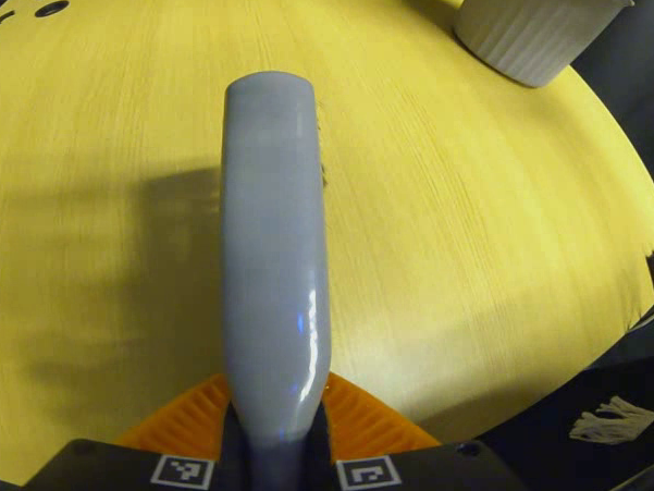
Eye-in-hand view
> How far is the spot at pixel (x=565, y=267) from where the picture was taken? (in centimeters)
29.9 cm
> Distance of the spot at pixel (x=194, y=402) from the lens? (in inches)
4.2 in
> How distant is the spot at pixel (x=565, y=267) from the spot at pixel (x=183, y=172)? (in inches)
14.6 in
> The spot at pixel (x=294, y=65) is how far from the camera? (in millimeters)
308 mm
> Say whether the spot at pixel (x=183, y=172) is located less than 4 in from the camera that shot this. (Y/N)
N
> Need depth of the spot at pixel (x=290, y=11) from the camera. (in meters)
0.355 m
